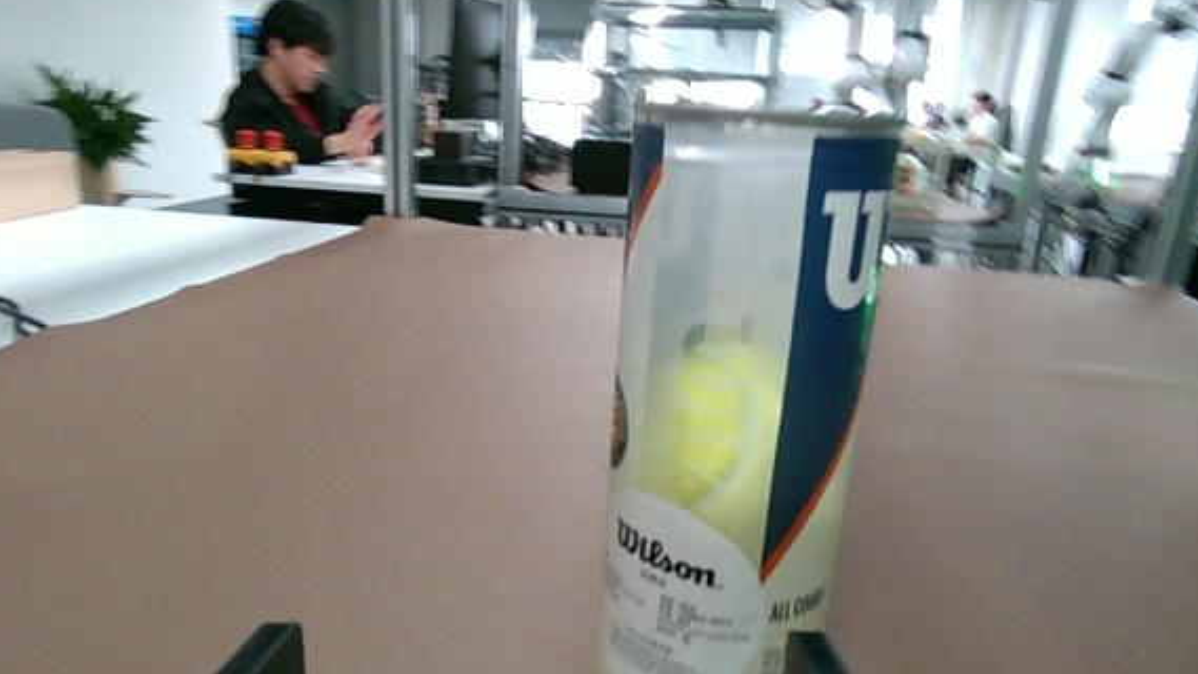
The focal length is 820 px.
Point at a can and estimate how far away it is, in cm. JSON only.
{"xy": [754, 230], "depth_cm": 20.0}
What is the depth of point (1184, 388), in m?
0.707
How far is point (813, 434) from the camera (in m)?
0.217
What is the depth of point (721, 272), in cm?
20.5
